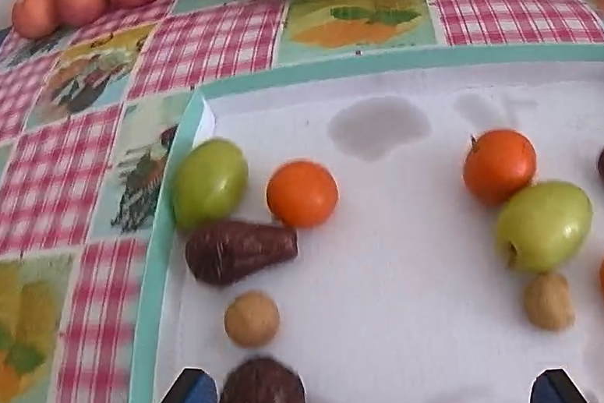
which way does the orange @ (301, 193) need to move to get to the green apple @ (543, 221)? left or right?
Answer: right
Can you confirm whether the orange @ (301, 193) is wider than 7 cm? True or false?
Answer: false
